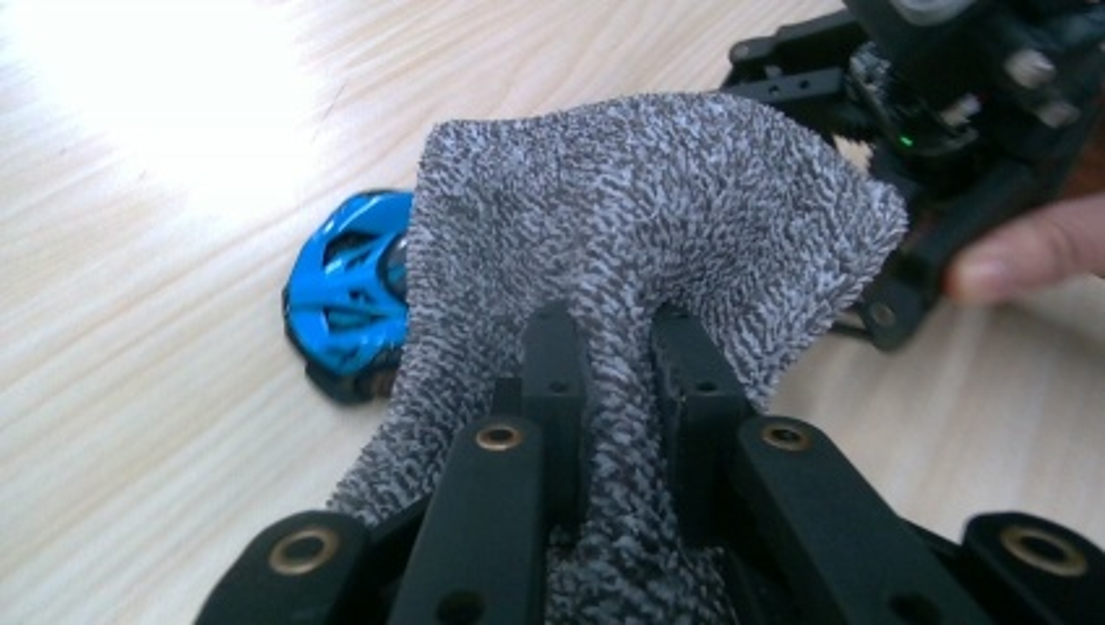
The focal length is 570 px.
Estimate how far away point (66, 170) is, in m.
0.212
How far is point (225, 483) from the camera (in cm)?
16.2
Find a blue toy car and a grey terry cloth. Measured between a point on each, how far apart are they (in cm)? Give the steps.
Blue toy car: at (347, 282), depth ≈ 17.7 cm
Grey terry cloth: at (626, 204), depth ≈ 9.6 cm
Difference in the image plane ≈ 7.7 cm
Depth difference = 17.7 − 9.6 = 8.1 cm
Total distance = √(difference in the image plane² + depth difference²) = √(7.7² + 8.1²) = 11.2 cm
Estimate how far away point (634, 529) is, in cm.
7.6
